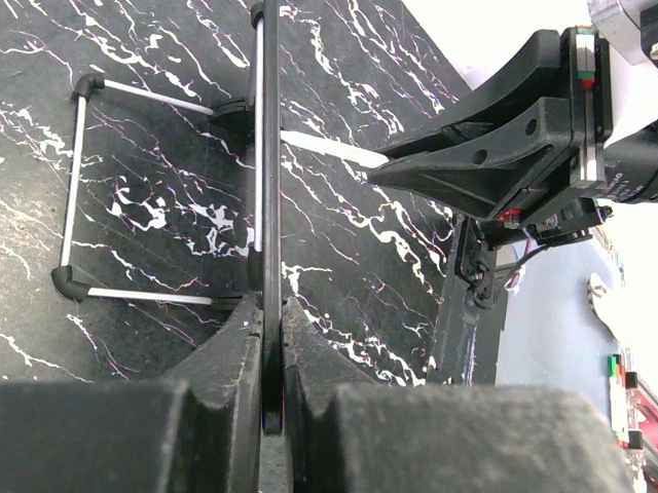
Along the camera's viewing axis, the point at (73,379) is 24.5 cm out.
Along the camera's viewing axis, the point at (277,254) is 12.5 cm out.
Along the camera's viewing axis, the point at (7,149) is 25.1 cm out.
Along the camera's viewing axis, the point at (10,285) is 23.5 cm out.
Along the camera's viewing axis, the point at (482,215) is 28.7 cm out.
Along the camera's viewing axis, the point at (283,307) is 12.3 cm out.
